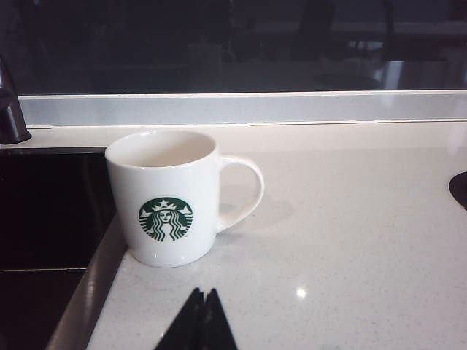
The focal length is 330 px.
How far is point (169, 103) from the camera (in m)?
0.573
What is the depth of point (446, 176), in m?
0.412
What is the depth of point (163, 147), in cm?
29.5
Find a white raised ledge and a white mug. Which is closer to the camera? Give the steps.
White raised ledge: at (240, 108), depth ≈ 58.1 cm
White mug: at (165, 198), depth ≈ 23.8 cm
Compare the depths: 23.8 < 58.1
Closer to the camera: white mug
